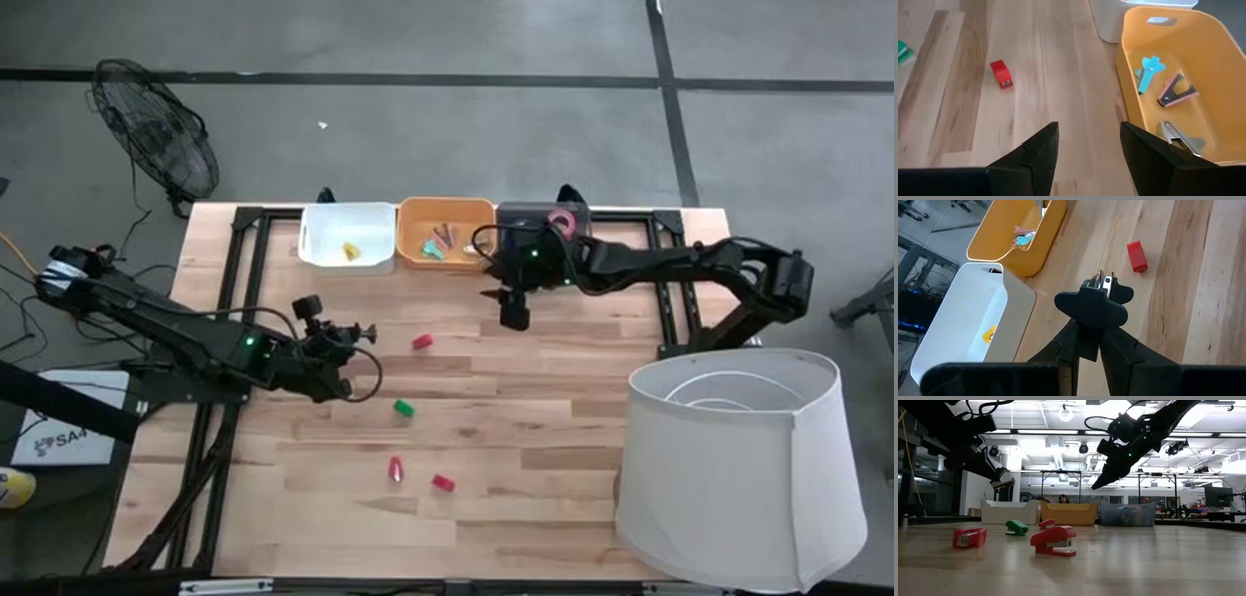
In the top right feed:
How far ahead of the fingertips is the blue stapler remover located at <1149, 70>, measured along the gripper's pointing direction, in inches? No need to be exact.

6 in.

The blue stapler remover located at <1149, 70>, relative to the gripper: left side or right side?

Right.

